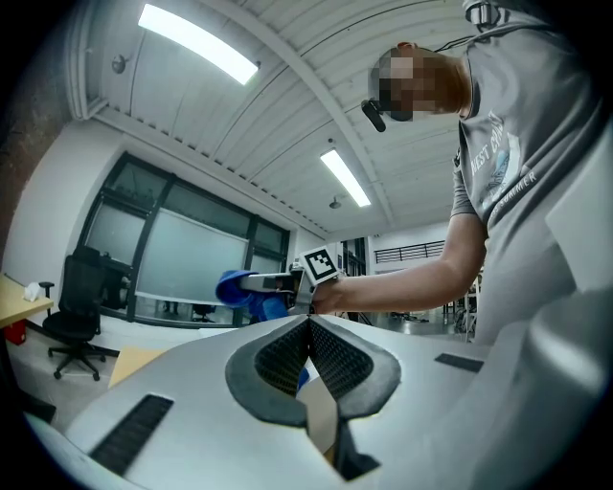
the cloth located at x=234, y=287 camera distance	0.238 m
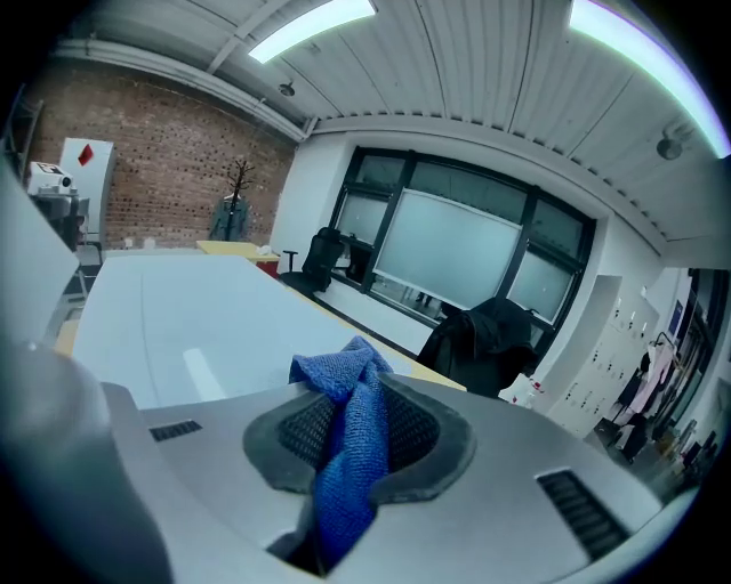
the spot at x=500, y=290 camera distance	1.768 m
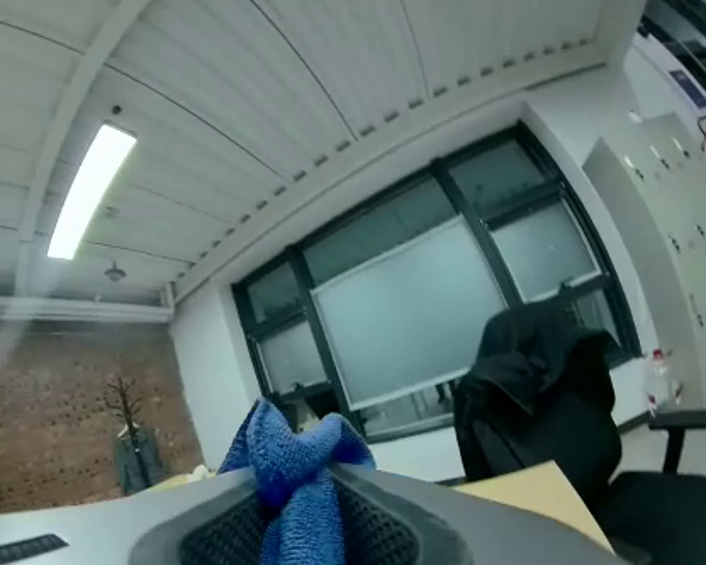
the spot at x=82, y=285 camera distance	1.989 m
